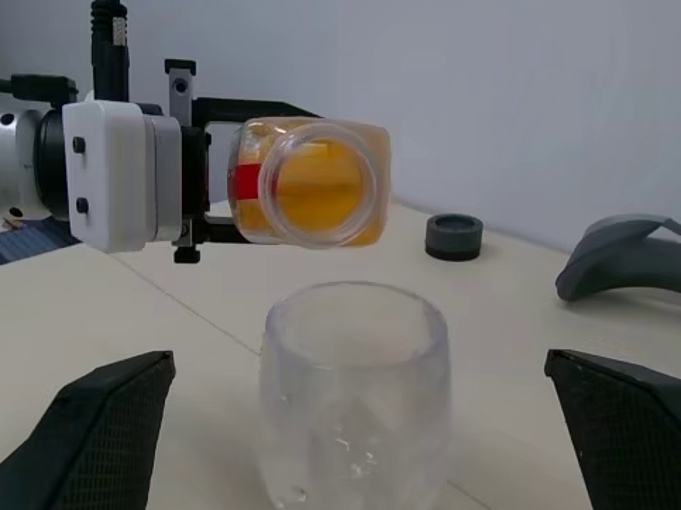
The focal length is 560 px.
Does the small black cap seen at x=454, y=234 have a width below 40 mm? No.
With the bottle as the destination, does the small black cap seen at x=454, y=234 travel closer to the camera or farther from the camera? Closer.
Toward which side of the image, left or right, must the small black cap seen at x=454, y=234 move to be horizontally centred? Left.
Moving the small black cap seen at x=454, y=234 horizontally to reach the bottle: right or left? Left.
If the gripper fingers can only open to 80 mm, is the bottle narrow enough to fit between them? Yes.
